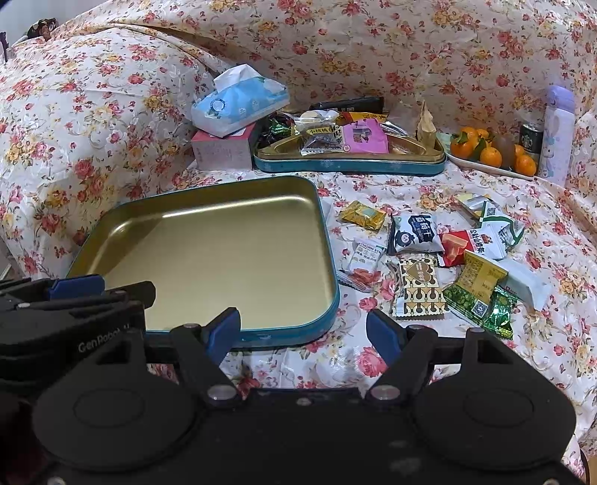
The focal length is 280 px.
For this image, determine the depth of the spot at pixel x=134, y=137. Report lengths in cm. Approximately 31.6 cm.
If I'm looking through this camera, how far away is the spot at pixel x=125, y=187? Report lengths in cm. Approximately 33.4 cm.
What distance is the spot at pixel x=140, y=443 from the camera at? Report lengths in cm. Approximately 3.5 cm.
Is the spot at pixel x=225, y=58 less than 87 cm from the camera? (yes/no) Yes.
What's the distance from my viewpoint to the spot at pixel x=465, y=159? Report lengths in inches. Approximately 15.5 in.
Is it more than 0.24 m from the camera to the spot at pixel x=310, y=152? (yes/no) Yes.
